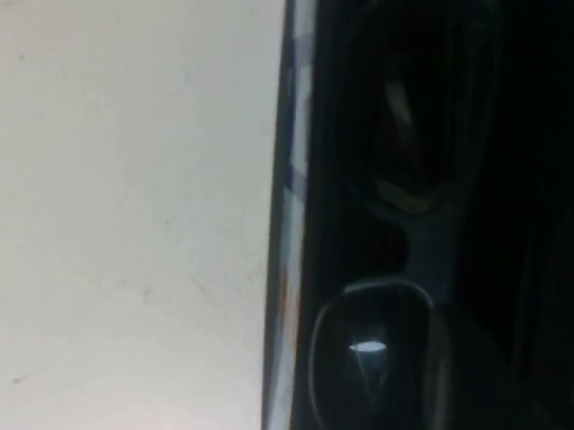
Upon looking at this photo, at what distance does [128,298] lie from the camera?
0.657 feet

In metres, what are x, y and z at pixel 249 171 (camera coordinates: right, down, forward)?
(-0.011, -0.012, 0.196)

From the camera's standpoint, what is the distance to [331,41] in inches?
7.16

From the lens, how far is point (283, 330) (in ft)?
0.672

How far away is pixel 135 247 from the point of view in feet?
0.645

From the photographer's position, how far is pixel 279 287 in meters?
0.205

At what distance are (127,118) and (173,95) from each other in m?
0.014

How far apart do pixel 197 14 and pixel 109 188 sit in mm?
53

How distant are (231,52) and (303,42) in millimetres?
20

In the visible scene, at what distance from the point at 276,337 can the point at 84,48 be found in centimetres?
9.9

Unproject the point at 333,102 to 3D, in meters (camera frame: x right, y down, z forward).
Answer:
(0.013, -0.030, 0.185)

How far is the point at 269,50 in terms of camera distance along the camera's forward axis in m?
0.188

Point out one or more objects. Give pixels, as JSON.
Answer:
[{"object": "glasses", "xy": [421, 95]}]

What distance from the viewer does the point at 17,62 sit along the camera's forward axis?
179 millimetres

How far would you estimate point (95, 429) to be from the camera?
20.9cm
